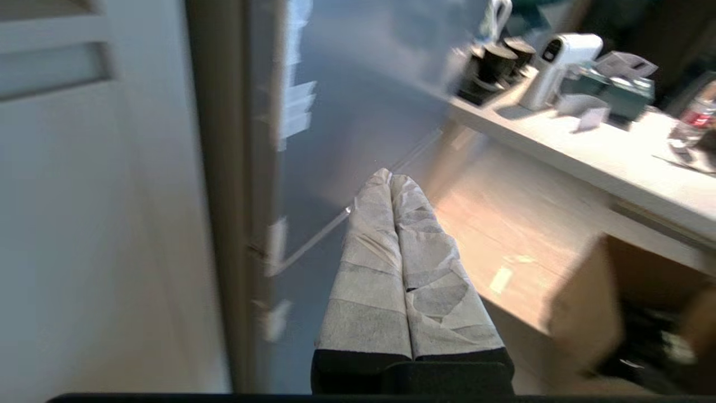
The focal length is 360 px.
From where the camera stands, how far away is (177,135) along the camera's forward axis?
376 mm

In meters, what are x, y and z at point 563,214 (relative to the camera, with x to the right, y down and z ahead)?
(1.208, 0.051, 2.151)

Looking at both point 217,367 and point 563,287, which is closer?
point 217,367

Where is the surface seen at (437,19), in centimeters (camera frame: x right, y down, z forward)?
(12.5, -29.1, 57.3)

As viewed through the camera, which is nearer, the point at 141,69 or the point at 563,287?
the point at 141,69

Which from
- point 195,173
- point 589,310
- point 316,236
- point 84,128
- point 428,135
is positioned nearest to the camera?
point 84,128

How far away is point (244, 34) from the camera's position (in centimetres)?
34.4

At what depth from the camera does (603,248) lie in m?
1.360

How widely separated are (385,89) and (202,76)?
9.90 inches

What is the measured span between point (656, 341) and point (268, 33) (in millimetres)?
1620

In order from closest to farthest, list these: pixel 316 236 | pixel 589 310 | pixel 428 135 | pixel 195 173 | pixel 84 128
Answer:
pixel 84 128 < pixel 195 173 < pixel 316 236 < pixel 428 135 < pixel 589 310

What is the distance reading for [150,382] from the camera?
1.754ft

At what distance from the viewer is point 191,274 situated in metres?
0.502

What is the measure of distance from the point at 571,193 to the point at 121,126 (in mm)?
2555

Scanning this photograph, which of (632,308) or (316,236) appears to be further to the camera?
(632,308)

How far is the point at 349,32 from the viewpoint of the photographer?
39.4cm

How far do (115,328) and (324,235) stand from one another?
0.988 feet

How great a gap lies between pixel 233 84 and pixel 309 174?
13.8cm

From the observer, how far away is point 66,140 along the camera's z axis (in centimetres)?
29.2

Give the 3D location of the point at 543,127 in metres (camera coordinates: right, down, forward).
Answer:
(0.478, -0.201, 0.941)

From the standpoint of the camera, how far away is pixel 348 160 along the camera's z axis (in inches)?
21.36

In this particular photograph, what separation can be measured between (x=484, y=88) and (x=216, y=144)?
0.858 m

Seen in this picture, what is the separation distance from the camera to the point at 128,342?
45.8 centimetres
